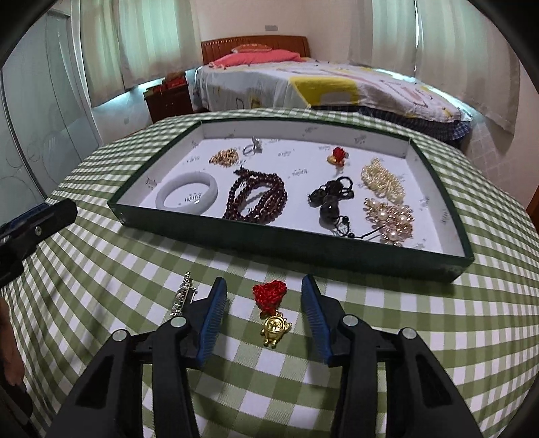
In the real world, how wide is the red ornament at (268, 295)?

~0.7 inches.

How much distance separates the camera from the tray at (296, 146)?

~10.4 inches.

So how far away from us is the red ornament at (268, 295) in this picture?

~4.9 inches.

